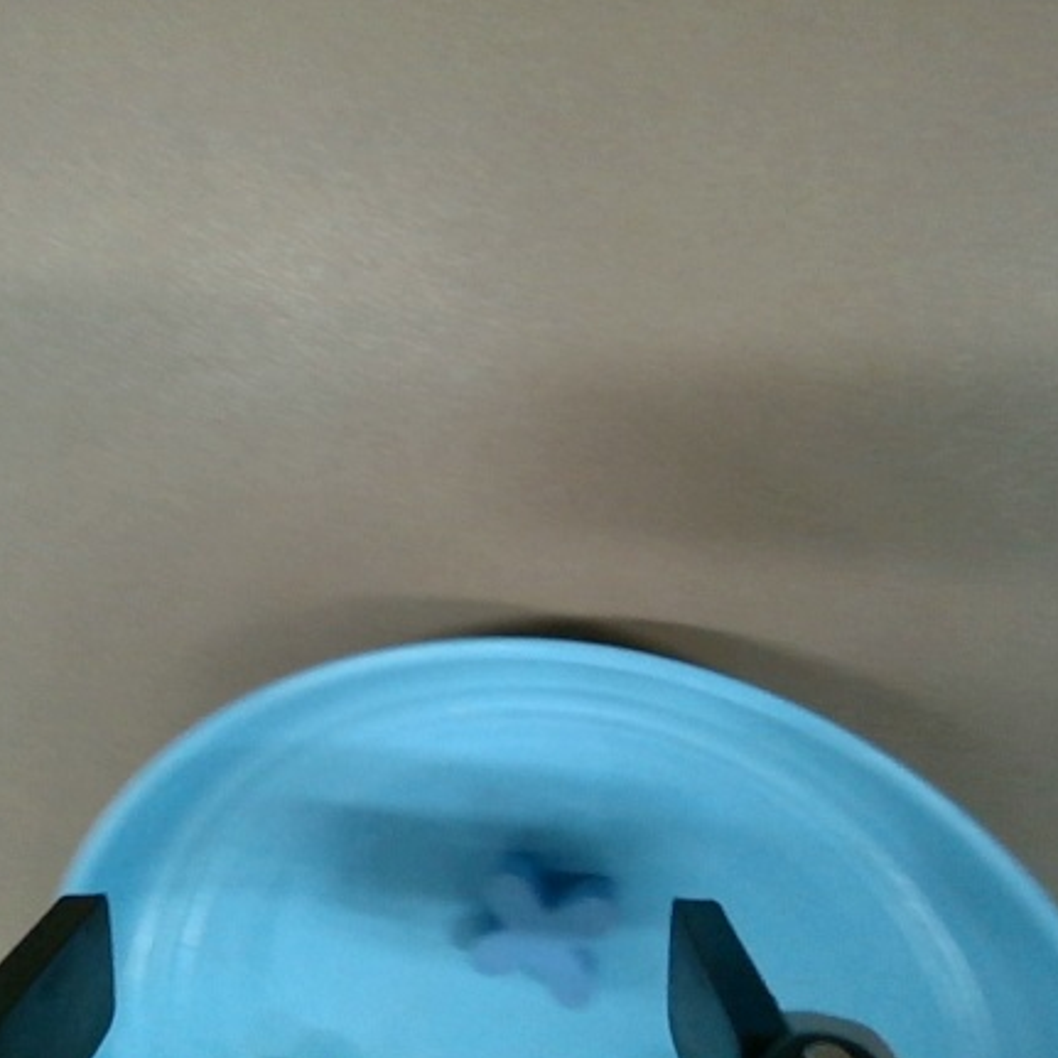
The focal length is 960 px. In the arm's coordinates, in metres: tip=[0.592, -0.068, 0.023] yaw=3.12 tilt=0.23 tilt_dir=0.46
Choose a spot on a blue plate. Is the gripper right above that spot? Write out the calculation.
Blue plate: pixel (290, 865)
Going straight down, the gripper lands at: (423, 880)
Error right in the picture ≈ -0.027 m
Error up in the picture ≈ 0.001 m
Picture right, in the arm's axes = (cos(yaw), sin(yaw)) = (cos(3.12), sin(3.12)) = (-1.000, 0.022)
Picture up, in the arm's axes = (-sin(yaw), cos(yaw)) = (-0.022, -1.000)
Move = error right × picture right + error up × picture up = -0.027 × (-1.000, 0.022) + 0.001 × (-0.022, -1.000) = (0.027, -0.002) m
Target = tip + move = (0.592, -0.068) + (0.027, -0.002) = (0.619, -0.070) m
Length of the move = √(0.027² + (-0.002)²) = 0.027 m
Lined up (within 0.02 m)? 0.027 ≥ 0.02, so no
